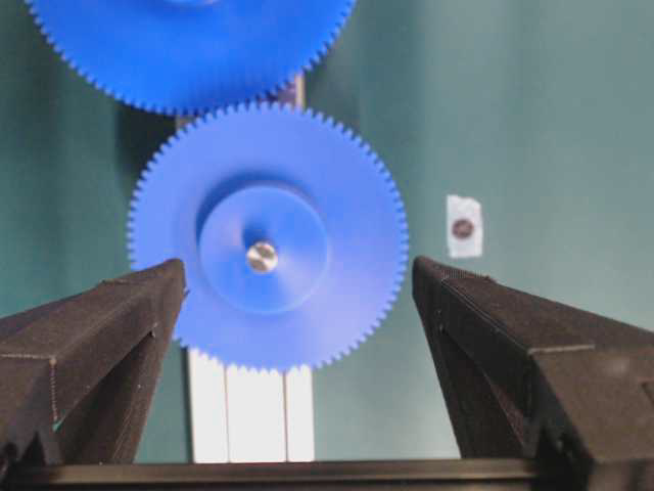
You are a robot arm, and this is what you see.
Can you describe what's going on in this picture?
A gripper with two dark jaws is seen from above, open on either side of a toothed wheel. A second wheel is partly visible at the top left, and a pale ridged piece sticks out below the first. The surface behind them is a plain dull green.

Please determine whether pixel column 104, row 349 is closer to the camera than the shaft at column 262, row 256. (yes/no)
yes

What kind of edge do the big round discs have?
Fine, evenly spaced teeth

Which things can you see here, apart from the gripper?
Two blue gears, a metal pin, a white ridged piece, a white patch with a dark round spot

